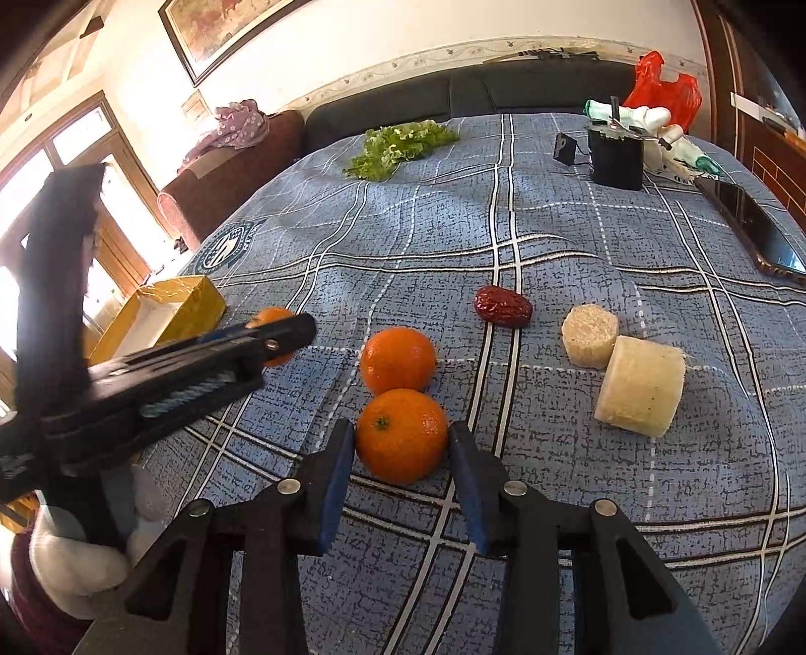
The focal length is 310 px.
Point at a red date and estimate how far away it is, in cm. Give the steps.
Position in the image: (502, 306)
Edges: (497, 325), (508, 289)
Span in the image = √((508 − 497)² + (325 − 289)²) = 38 px
Physical span ≈ 1.9 cm
Depth = focal length × physical span ÷ span in the image = 310 × 1.9 ÷ 38 = 15.5 cm
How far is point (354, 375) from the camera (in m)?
0.168
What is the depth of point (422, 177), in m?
0.314
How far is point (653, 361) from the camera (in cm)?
8.3
